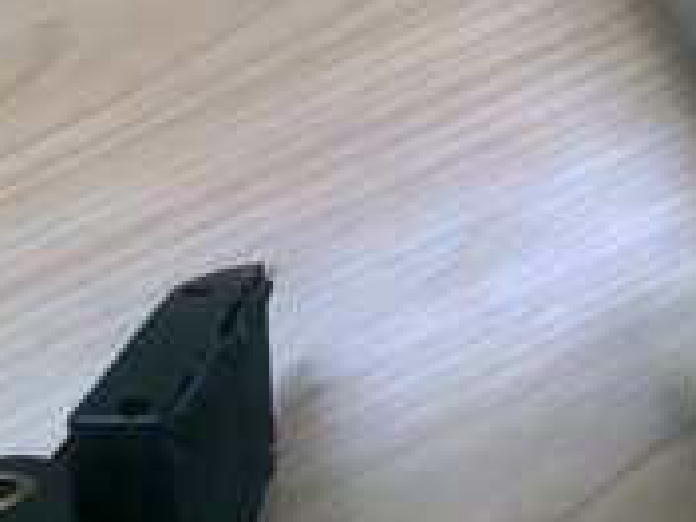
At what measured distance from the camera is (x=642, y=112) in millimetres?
123

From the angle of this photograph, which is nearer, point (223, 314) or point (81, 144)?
point (223, 314)

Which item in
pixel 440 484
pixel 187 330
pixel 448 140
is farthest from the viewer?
pixel 448 140

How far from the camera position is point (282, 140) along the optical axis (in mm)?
127

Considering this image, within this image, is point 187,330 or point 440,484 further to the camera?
point 440,484

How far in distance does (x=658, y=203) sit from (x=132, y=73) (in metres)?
0.081

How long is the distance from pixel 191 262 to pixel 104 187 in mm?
18

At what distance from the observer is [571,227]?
117mm

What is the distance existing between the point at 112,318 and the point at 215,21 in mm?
51

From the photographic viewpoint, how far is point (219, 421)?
0.077 metres

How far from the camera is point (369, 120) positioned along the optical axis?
5.00 inches

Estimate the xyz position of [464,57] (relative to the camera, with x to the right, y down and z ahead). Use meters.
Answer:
(0.018, -0.031, 0.130)

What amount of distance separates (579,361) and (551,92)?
4.2cm

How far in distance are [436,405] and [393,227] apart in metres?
0.026

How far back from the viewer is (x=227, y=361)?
0.259 feet

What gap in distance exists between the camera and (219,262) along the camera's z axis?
120 millimetres

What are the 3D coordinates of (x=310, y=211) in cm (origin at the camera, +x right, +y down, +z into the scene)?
(-0.5, -0.7, 12.2)

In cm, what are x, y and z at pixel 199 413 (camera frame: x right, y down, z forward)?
(-1.2, 1.3, 7.2)

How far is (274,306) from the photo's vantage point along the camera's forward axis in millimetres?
116

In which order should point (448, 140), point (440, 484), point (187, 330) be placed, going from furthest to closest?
point (448, 140), point (440, 484), point (187, 330)

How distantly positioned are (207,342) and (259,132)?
5.7 centimetres

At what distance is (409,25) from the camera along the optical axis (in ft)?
0.439

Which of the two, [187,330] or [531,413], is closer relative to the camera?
[187,330]
